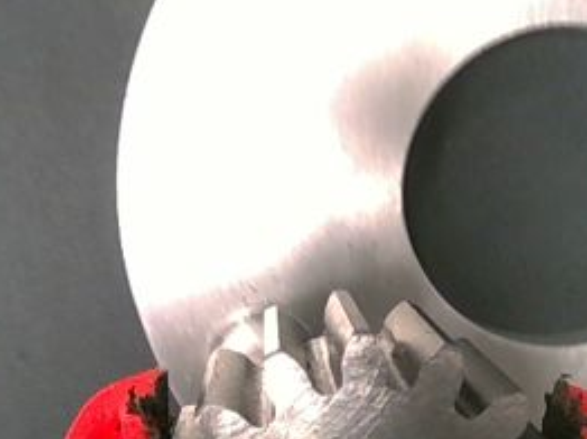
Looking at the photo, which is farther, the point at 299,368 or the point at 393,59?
the point at 393,59

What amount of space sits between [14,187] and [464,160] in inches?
2.81

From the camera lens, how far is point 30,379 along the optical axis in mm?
141

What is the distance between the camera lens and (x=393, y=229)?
0.136m

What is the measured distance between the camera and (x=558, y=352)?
0.462ft

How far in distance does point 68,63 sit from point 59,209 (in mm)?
23

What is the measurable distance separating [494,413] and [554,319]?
0.231 feet

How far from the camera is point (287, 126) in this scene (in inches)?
5.19

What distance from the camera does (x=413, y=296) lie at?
5.41 inches

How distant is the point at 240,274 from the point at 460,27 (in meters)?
0.050

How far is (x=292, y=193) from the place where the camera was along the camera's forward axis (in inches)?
5.24

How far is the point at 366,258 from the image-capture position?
0.445 feet

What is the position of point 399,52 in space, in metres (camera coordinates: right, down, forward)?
(0.016, -0.025, 0.132)

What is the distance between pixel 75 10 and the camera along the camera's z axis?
0.437 feet

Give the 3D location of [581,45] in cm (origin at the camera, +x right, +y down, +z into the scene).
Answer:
(4.6, -2.8, 14.0)

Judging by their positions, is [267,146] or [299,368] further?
[267,146]

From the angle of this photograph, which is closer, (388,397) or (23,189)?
(388,397)

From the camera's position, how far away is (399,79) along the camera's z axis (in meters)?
0.133

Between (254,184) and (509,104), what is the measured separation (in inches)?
1.70

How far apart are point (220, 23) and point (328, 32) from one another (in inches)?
0.63

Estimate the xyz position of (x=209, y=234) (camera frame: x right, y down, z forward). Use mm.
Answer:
(-13, 2, 133)
